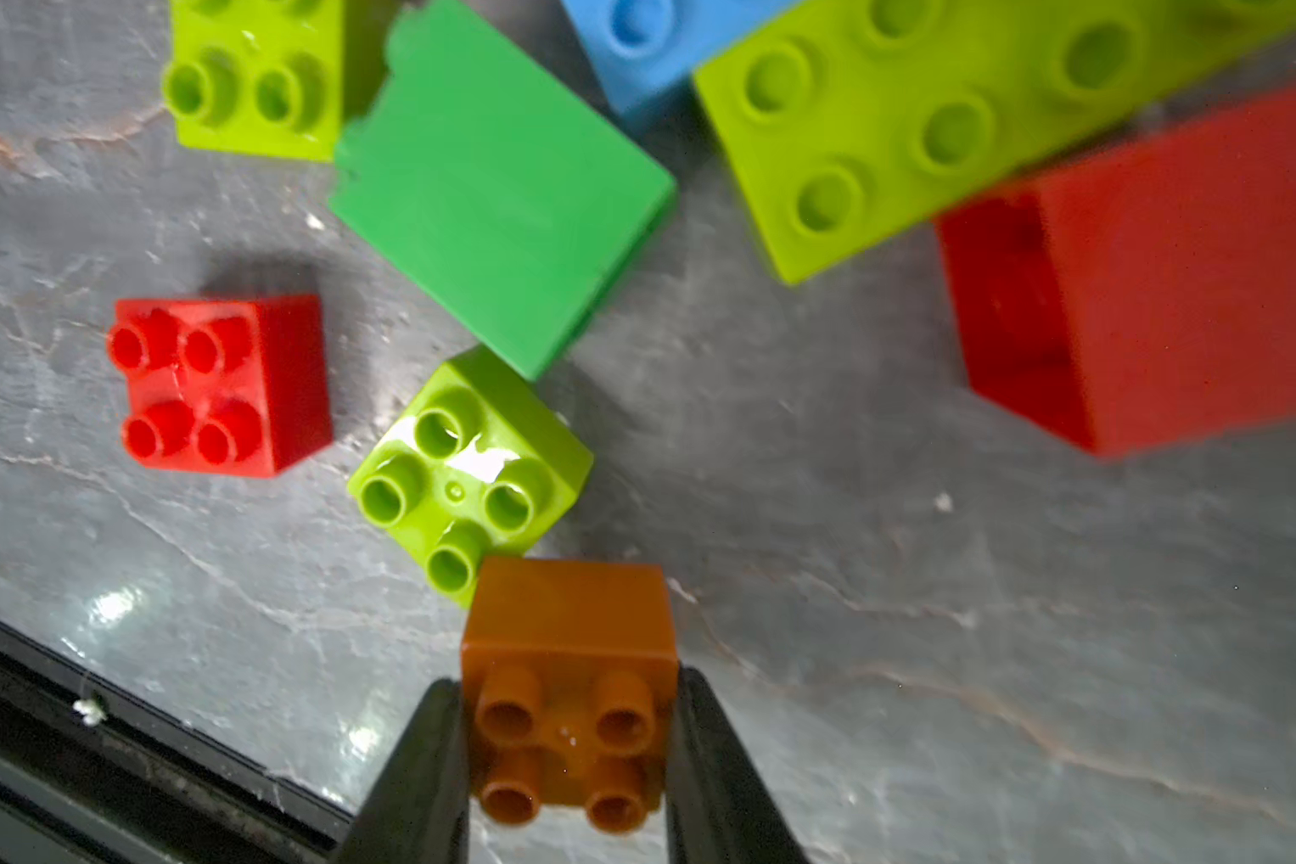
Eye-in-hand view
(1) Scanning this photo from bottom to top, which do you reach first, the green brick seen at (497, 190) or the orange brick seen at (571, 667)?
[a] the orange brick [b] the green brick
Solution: [a] the orange brick
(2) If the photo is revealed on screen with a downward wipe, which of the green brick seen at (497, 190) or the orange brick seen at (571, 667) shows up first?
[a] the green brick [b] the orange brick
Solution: [a] the green brick
